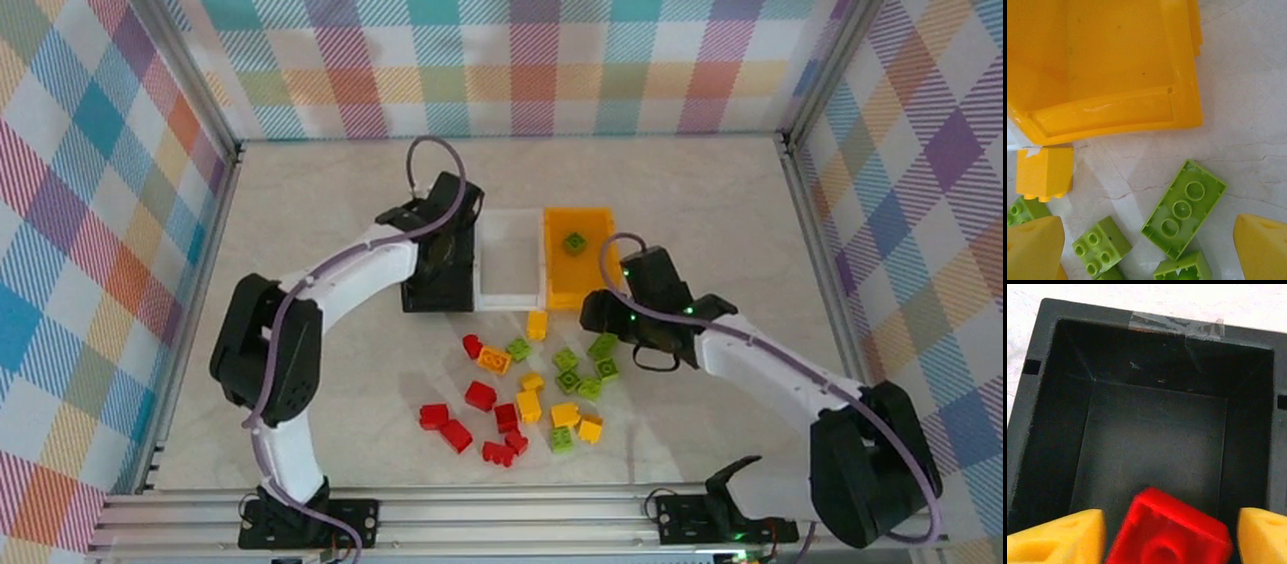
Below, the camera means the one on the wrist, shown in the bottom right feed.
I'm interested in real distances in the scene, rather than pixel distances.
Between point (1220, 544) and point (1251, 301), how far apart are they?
7.20 inches

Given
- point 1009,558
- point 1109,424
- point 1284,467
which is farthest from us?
point 1109,424

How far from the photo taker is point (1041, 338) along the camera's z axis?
122mm

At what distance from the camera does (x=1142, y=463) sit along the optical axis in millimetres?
187

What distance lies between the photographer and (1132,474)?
0.19m

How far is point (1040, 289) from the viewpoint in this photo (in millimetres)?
215

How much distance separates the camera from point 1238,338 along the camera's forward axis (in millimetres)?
120

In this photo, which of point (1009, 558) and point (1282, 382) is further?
point (1282, 382)

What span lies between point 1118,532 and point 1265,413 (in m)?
0.12

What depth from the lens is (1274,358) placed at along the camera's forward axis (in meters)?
0.12

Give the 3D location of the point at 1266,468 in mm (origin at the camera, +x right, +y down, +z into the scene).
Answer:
(52, 19, 113)

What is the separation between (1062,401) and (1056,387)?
0.01 m

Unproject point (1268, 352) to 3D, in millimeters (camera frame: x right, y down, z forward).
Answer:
(57, -33, 121)

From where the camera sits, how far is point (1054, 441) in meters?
0.14

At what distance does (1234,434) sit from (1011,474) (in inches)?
4.76

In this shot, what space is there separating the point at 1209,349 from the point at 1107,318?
50 mm

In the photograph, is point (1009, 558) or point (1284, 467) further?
point (1284, 467)

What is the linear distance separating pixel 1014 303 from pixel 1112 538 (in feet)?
0.62

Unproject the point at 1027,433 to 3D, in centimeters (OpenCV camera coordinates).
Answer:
(-4.9, 0.4, 11.6)

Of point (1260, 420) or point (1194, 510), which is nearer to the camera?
point (1260, 420)

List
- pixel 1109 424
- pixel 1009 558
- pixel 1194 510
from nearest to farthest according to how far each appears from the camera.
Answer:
pixel 1009 558
pixel 1194 510
pixel 1109 424

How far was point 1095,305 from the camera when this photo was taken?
125 millimetres

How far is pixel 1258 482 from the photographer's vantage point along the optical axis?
0.388 feet
